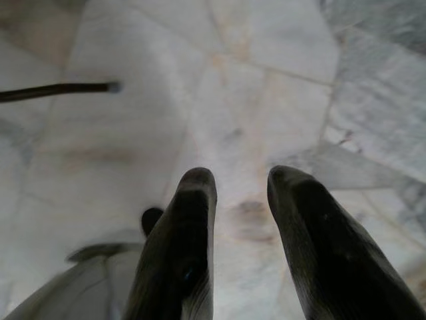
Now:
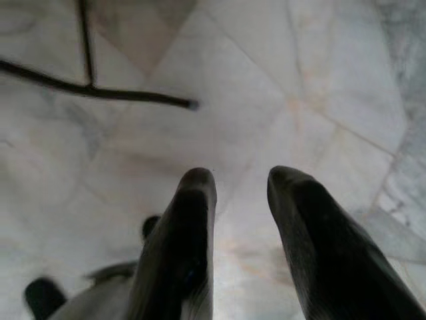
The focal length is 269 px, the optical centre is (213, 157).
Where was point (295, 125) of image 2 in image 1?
[223, 80]
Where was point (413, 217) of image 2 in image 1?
[364, 142]
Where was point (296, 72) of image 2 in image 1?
[212, 26]
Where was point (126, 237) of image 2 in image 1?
[80, 234]
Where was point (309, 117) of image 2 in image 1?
[236, 68]
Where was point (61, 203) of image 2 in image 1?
[8, 217]
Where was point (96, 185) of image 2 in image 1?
[37, 191]
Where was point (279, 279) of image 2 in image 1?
[240, 238]
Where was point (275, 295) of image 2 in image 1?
[242, 253]
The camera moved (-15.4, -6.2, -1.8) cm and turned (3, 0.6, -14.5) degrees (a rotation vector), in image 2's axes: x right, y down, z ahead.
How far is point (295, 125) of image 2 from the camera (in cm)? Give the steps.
Same point in image 1: (223, 80)
Lens distortion: small
Corrected for the turn = (223, 80) rotated by (-3, -0.6, 14.5) degrees = (237, 99)
Parallax in x = 237 - 295 = -58 px
Pixels from centre = 237 - 213 = 24 px
Depth = (focal length * move right - pixels from centre * move ahead) / parallax = (269 * (-15.4) - 24 * (-1.8)) / (-58) = (-4142.6 - (-43.2)) / (-58) = -4099.4 / (-58) = 70.7 cm
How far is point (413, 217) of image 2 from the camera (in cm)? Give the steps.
Same point in image 1: (364, 142)
Lens distortion: small
Corrected for the turn = (364, 142) rotated by (-3, -0.6, 14.5) degrees = (358, 194)
Parallax in x = 358 - 413 = -55 px
Pixels from centre = 358 - 213 = 145 px
Depth = (focal length * move right - pixels from centre * move ahead) / parallax = (269 * (-15.4) - 145 * (-1.8)) / (-55) = (-4142.6 - (-261)) / (-55) = -3881.6 / (-55) = 70.6 cm
